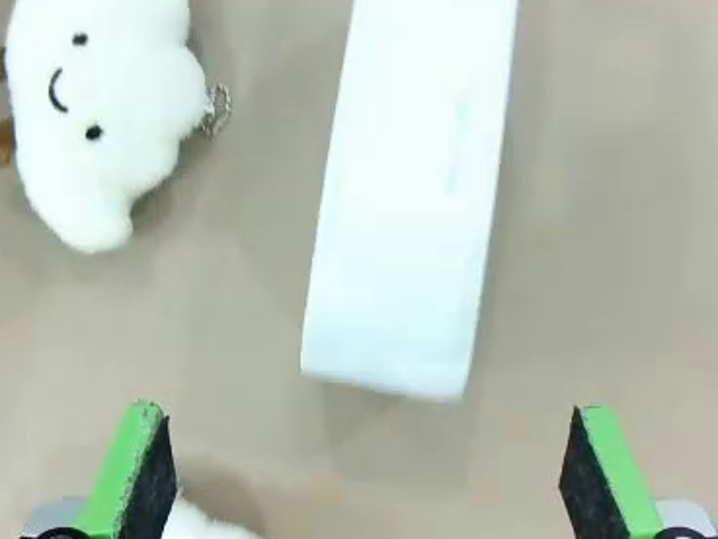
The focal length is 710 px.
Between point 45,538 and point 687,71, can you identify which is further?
point 687,71

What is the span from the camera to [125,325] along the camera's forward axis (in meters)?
0.26

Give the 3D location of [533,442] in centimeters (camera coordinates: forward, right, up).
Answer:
(26.1, 6.7, -6.7)

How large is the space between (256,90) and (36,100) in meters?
0.09

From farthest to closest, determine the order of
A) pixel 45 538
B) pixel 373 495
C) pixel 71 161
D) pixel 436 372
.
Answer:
pixel 373 495 → pixel 71 161 → pixel 436 372 → pixel 45 538

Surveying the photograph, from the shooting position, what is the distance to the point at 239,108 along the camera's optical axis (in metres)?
0.27

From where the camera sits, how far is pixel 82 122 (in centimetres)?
22.3

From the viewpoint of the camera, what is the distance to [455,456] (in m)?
0.26

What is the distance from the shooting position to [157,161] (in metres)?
0.24

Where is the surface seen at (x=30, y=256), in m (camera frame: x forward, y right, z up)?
(0.265, -0.133, 0.004)

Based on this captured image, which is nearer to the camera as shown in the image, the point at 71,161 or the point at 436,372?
the point at 436,372

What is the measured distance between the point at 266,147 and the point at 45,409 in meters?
0.14

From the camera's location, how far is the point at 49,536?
0.309 ft

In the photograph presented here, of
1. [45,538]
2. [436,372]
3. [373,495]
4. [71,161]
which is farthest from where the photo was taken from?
[373,495]

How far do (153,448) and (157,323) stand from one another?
14.5 centimetres

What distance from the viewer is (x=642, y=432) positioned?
0.861ft

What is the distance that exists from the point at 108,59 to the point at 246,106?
6.1 centimetres

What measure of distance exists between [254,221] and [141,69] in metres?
0.07

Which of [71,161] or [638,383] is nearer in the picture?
[71,161]

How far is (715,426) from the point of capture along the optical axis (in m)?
0.26

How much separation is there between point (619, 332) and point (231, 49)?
0.19 m

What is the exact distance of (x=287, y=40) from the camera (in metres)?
0.27

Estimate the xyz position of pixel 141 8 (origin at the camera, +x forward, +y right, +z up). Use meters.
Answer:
(0.232, -0.078, 0.093)
